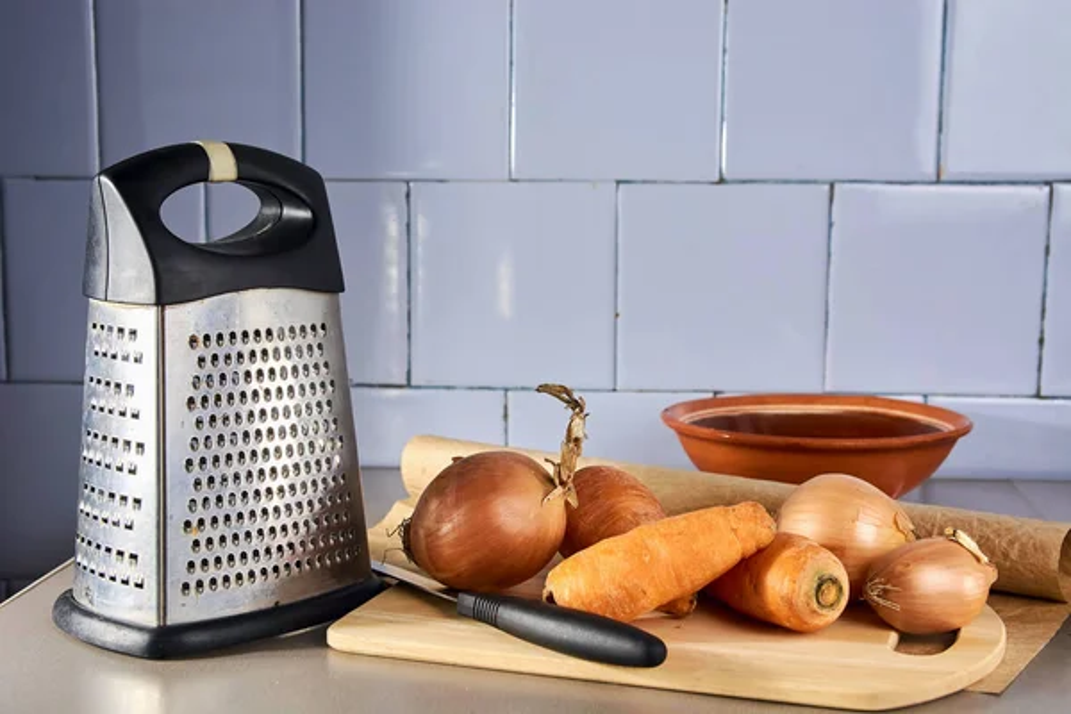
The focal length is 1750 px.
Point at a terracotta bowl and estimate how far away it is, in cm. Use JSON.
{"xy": [816, 438], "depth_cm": 100.3}
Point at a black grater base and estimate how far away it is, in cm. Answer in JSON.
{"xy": [206, 629], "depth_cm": 76.3}
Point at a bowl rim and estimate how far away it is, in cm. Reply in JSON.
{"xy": [814, 400], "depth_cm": 104.9}
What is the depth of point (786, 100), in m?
1.11
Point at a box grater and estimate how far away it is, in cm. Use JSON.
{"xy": [215, 416], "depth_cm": 76.5}
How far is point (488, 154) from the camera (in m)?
1.13
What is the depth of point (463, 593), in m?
0.79
